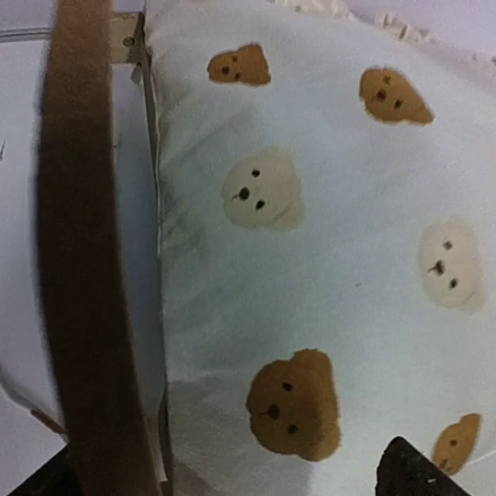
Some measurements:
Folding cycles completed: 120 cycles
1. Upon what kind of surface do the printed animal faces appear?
A pale fabric surface
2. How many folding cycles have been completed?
A total of 120 cycles have been completed.
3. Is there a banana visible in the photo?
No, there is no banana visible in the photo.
4. by how far is the spot at <84, 283> above or below the gripper axis in the wrist cam image
Measure in centimetres. No need to be exact. Answer in JSON. Use signs: + is down.
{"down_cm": -6}
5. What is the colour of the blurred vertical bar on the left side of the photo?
The blurred vertical bar is brown.
6. Camera view: the spot at <84, 283> left or right of the gripper? Answer in JSON.
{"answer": "left"}
